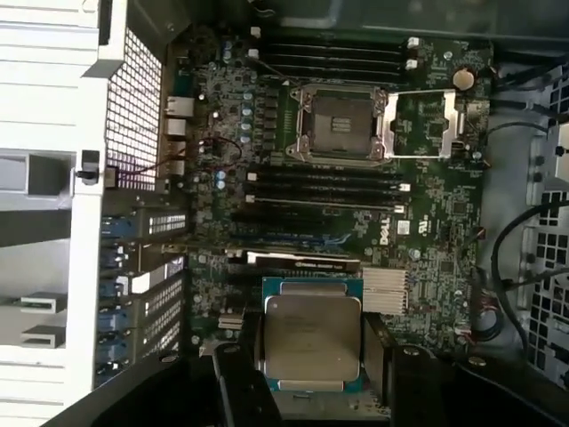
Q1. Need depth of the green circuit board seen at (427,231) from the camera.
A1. 0.345m

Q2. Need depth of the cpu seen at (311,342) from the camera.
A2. 0.157m

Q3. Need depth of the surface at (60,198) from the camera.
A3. 0.364m

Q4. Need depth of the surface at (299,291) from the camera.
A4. 0.159m

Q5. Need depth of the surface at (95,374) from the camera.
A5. 0.203m

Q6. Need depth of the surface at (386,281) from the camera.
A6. 0.341m

